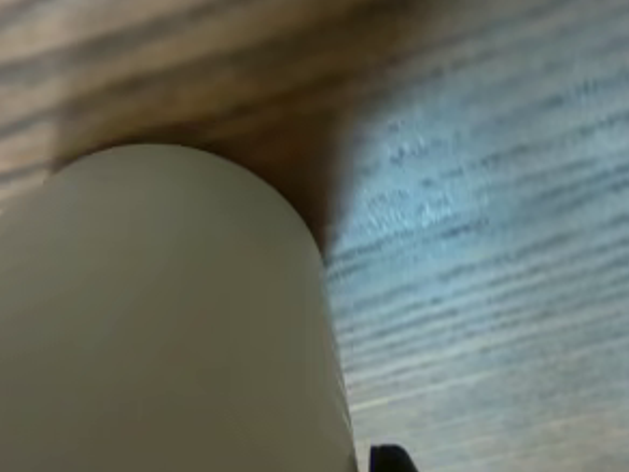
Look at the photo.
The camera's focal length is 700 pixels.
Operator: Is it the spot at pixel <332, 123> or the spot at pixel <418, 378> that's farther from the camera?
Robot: spot at pixel <418, 378>
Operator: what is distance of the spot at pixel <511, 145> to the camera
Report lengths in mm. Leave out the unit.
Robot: 112
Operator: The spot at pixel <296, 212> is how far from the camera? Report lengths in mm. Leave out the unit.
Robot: 126
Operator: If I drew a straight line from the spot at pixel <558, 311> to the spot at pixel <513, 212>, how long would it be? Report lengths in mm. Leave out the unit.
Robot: 27
